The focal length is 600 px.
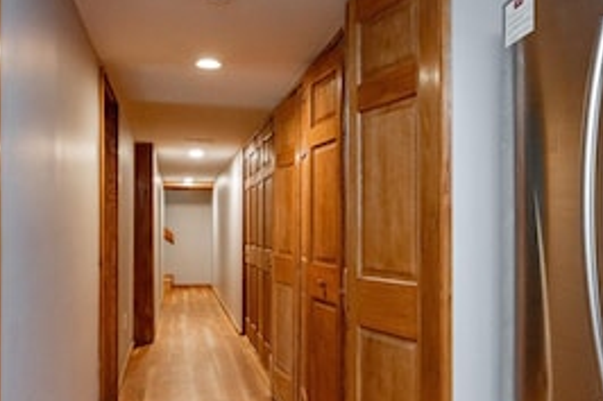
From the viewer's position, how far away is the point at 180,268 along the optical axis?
12475 mm

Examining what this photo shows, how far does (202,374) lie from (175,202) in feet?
25.9

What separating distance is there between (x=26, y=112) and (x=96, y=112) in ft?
4.87

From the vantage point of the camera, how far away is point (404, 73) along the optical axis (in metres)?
1.97

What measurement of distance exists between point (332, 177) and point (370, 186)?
794mm

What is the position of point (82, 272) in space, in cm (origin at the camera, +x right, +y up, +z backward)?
(-93, -32, -265)

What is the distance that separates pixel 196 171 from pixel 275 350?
599cm

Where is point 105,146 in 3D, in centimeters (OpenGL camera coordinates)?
(-113, 31, -363)

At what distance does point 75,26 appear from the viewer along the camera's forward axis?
2526 mm

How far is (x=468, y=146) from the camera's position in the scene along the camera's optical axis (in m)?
1.73

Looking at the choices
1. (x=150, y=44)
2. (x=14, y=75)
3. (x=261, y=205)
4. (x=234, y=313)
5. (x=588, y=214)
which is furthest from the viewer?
(x=234, y=313)

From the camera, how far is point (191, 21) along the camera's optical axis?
109 inches

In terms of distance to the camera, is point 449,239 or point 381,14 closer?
point 449,239

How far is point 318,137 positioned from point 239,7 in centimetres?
83

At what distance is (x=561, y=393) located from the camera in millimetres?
1285

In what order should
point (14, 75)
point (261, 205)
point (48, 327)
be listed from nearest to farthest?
point (14, 75) → point (48, 327) → point (261, 205)

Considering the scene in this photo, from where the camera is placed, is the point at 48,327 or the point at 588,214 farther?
the point at 48,327

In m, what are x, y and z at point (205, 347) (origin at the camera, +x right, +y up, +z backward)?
(-0.93, -1.47, -5.98)

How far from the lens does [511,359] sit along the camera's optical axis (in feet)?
5.03

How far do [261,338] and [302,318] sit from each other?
1822mm

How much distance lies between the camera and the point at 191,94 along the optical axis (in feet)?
14.2

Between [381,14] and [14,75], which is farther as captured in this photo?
[381,14]

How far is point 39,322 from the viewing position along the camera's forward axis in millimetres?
1838
